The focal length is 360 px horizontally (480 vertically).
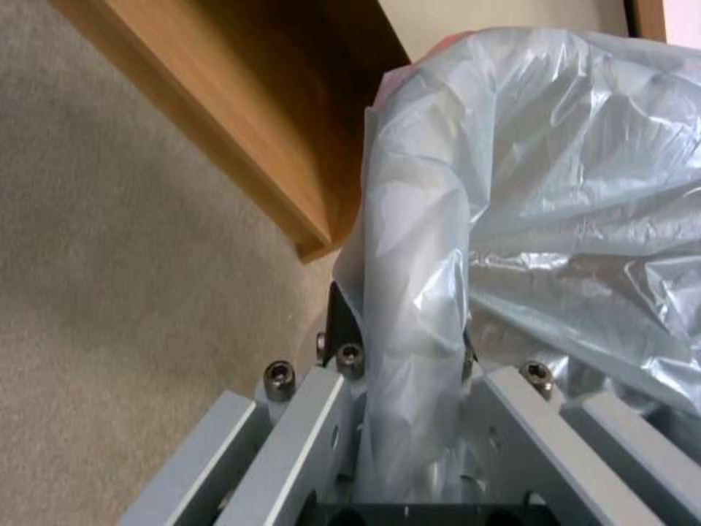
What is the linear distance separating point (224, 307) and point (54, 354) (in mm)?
168

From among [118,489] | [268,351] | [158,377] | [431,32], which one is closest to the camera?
[431,32]

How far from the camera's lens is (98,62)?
372 mm

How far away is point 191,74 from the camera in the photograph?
1.252 ft

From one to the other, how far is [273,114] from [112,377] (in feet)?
0.952

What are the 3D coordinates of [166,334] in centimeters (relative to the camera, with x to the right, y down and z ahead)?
(-19.7, 5.8, 38.2)

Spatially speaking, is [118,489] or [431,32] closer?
[431,32]

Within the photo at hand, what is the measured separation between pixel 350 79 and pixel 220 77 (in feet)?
0.885

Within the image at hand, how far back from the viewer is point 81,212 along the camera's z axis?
0.340 metres

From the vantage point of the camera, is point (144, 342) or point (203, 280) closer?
point (144, 342)

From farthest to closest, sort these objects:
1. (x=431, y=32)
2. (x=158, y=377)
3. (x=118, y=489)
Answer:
(x=158, y=377)
(x=118, y=489)
(x=431, y=32)

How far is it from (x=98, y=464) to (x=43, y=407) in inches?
2.32

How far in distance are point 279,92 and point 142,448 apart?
1.158 ft

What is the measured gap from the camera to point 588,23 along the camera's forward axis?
260 millimetres

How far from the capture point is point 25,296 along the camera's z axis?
0.300m

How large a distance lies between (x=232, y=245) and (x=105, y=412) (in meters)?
0.195

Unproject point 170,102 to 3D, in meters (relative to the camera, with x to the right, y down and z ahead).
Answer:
(-0.204, -0.136, 0.404)

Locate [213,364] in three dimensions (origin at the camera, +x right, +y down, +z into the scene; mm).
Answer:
(-160, 90, 418)

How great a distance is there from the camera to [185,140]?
43.5 centimetres

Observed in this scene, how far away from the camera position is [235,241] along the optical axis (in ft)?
1.534

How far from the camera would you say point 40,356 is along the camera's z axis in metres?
0.300

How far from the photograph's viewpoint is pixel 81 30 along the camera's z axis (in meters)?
0.361

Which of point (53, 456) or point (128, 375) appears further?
point (128, 375)
